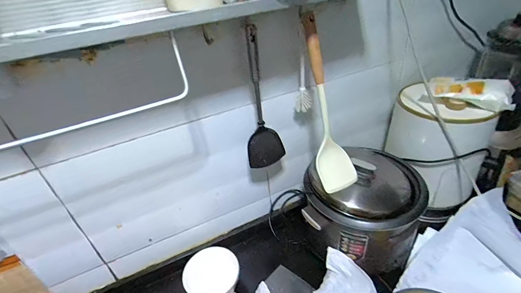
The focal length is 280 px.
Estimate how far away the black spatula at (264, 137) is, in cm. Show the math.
Edges: (253, 23), (265, 167)
True size across the view ≈ 30.9 cm
Size in pixels = √((265 - 253)² + (167 - 23)²) = 144 px
Depth = focal length × true size / size in pixels = 280 × 30.9 / 144 = 60.1 cm
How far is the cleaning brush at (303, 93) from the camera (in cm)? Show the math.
Edges: (304, 54), (298, 113)
True size across the view ≈ 13.5 cm
Size in pixels = √((304 - 298)² + (113 - 54)²) = 59 px
Depth = focal length × true size / size in pixels = 280 × 13.5 / 59 = 64.1 cm
